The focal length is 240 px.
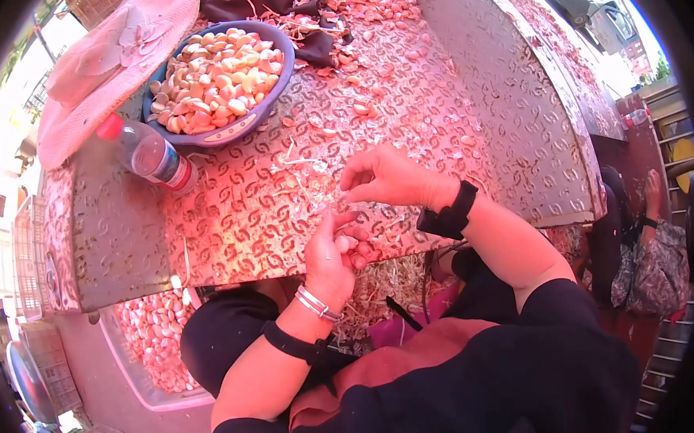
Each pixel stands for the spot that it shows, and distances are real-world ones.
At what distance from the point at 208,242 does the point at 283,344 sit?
22.8 centimetres

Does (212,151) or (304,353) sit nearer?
(304,353)

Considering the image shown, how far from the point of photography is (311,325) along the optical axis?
248 mm

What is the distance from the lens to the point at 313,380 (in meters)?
0.316

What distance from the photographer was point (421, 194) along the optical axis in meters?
0.267

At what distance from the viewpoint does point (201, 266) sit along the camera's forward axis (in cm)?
35.1

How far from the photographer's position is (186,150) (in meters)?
0.372

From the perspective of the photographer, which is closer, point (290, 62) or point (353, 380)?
point (353, 380)

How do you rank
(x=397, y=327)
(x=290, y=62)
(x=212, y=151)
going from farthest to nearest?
(x=397, y=327) > (x=212, y=151) > (x=290, y=62)

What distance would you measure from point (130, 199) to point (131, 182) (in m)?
0.028

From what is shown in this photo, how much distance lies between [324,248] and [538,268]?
26.4 centimetres

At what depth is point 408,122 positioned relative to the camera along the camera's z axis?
434 mm

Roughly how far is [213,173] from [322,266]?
0.269m

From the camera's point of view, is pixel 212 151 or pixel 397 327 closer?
pixel 212 151

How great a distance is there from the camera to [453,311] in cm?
45.6

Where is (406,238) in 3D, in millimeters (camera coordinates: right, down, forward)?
(100, 36, 398)

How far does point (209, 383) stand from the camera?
22.8 cm

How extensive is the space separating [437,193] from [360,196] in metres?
0.094

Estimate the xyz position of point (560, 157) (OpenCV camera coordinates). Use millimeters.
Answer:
(345, -100, 269)

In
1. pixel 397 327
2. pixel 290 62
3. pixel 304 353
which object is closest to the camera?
pixel 304 353

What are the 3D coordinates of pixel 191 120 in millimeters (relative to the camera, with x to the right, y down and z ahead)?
(-225, -144, 283)

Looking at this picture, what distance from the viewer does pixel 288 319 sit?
0.252m

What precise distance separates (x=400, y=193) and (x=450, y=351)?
8.22 inches
